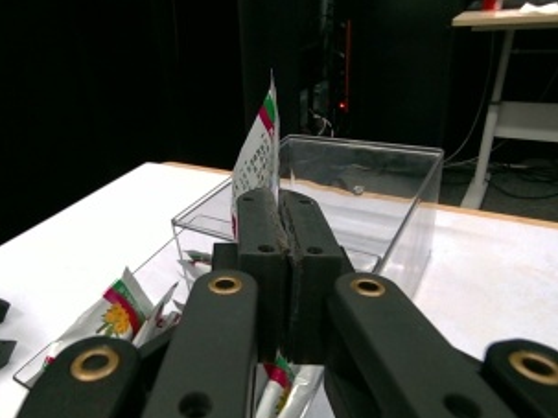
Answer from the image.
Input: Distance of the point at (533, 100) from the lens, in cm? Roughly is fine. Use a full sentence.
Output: The depth of the point at (533, 100) is 176 centimetres.
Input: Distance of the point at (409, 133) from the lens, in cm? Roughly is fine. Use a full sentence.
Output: The depth of the point at (409, 133) is 174 centimetres.
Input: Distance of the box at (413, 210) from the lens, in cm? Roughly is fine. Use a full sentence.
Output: The depth of the box at (413, 210) is 29 centimetres.
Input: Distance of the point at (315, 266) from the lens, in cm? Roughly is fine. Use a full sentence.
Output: The depth of the point at (315, 266) is 8 centimetres.
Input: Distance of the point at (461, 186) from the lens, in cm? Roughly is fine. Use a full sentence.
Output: The depth of the point at (461, 186) is 183 centimetres.
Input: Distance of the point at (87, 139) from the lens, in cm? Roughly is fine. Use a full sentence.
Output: The depth of the point at (87, 139) is 126 centimetres.
